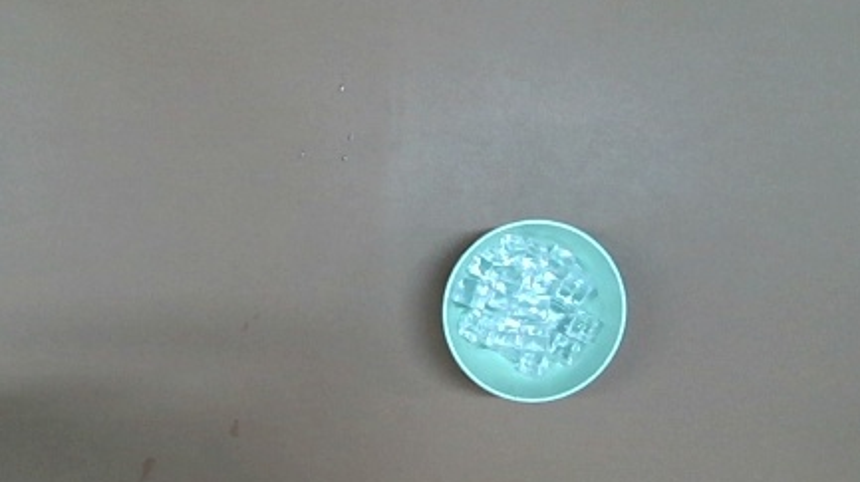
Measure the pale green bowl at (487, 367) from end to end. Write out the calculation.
Real size ~ 13.4 cm
Endpoints: (443, 311), (626, 311)
Apparent size = 626 - 443 = 183 px
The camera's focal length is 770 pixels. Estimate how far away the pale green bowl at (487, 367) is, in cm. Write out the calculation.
Depth = focal length * real size / apparent size = 770 * 13.4 / 183 = 56.4 cm
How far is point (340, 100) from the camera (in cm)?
59.3
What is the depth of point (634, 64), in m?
0.588
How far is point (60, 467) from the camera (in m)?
0.630
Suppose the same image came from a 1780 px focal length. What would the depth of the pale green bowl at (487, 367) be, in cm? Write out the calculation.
Depth = focal length * real size / apparent size = 1780 * 13.4 / 183 = 130.3 cm
